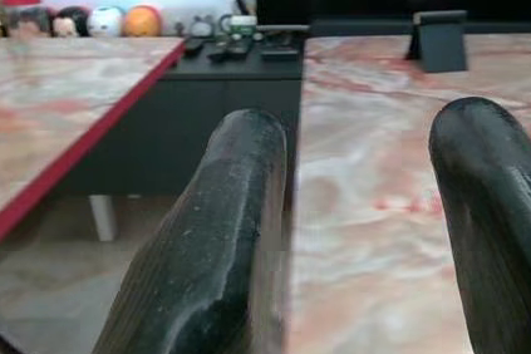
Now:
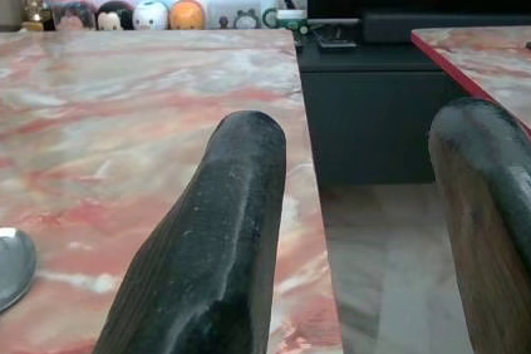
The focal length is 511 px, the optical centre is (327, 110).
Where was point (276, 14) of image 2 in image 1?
[231, 20]
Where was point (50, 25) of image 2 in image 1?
[4, 31]
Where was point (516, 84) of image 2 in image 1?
[342, 99]
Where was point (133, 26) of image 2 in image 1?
[87, 32]
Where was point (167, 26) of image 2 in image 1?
[121, 32]
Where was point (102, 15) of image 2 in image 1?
[57, 21]
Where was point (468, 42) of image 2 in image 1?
[349, 52]
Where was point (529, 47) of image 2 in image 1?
[405, 58]
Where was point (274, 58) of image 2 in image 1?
[130, 68]
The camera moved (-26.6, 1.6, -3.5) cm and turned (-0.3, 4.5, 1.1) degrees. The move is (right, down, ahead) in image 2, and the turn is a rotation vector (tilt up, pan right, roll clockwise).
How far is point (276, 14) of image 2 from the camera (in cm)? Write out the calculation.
In image 1: (231, 20)
Lens distortion: small
Corrected for the turn = (231, 20) rotated by (0.3, -4.5, -1.1) degrees = (187, 18)
Parallax in x = 187 - 276 = -89 px
Pixels from centre = 187 - 327 = -140 px
Depth = (focal length * move right - pixels from centre * move ahead) / parallax = (511 * (-26.6) - (-140) * (-3.5)) / (-89) = (-13592.6 - 490) / (-89) = -14082.6 / (-89) = 158.2 cm
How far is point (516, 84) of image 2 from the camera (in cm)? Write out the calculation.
In image 1: (342, 99)
Lens distortion: small
Corrected for the turn = (342, 99) rotated by (0.3, -4.5, -1.1) degrees = (302, 96)
Parallax in x = 302 - 516 = -214 px
Pixels from centre = 302 - 327 = -25 px
Depth = (focal length * move right - pixels from centre * move ahead) / parallax = (511 * (-26.6) - (-25) * (-3.5)) / (-214) = (-13592.6 - 87.5) / (-214) = -13680.1 / (-214) = 63.9 cm
